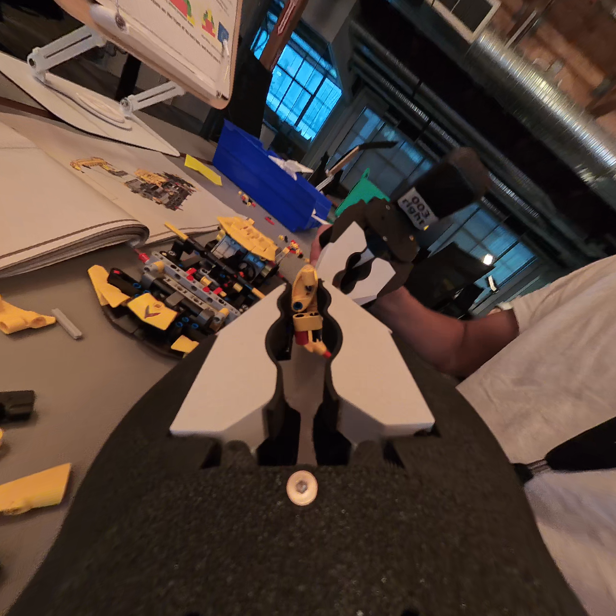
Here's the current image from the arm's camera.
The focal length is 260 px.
[request] For the spot at (x=597, y=330) and the spot at (x=15, y=196), which is farther from the camera? Reply in plain English.
[reply] The spot at (x=597, y=330) is further away.
[request] Please determine how far apart the spot at (x=79, y=247) and the spot at (x=455, y=336) are. Reply in plain English.
[reply] I get 488 millimetres.
[request] How far do you reckon the spot at (x=5, y=372) is from the spot at (x=15, y=196)? Reply in plain English.
[reply] Estimated: 138 millimetres.
[request] Give me the depth of the spot at (x=40, y=249). Reply in plain English.
[reply] It's 161 millimetres away.
